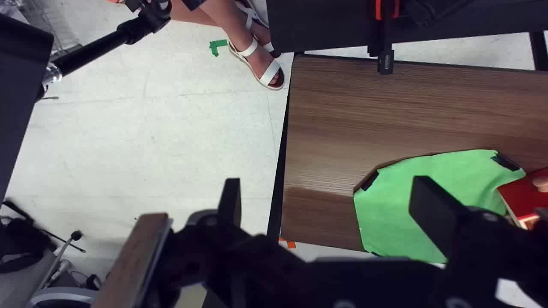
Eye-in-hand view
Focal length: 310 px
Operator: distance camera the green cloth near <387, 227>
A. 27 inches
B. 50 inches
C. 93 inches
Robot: A. 27 inches
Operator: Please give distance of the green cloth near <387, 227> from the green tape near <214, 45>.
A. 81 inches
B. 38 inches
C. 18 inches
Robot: B. 38 inches
